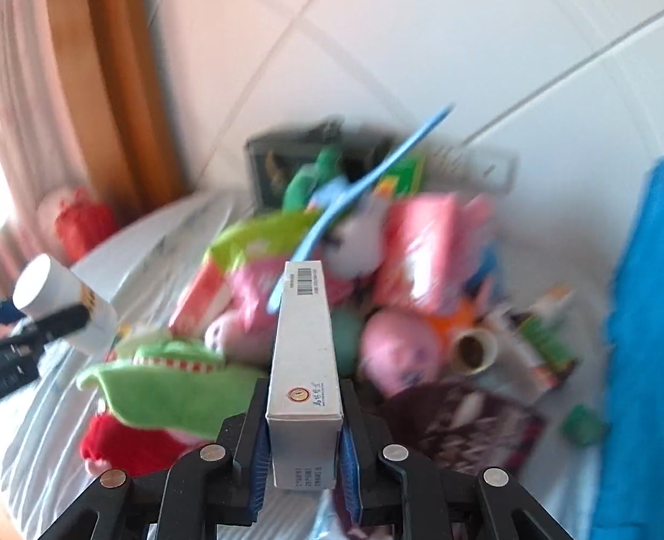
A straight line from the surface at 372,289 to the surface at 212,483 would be 11.7 in long.
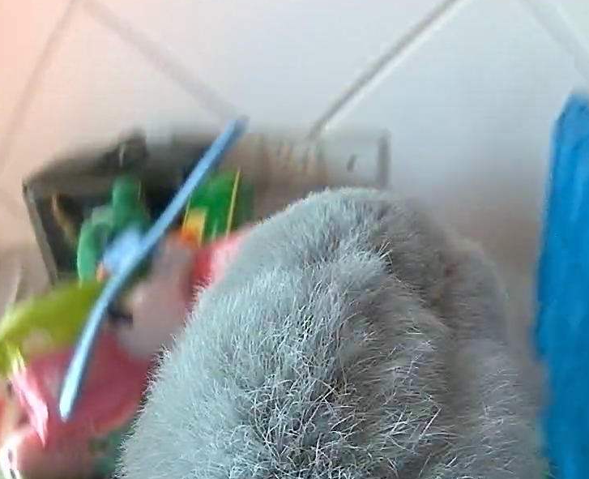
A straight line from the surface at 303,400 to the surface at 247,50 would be 25.3 in long.
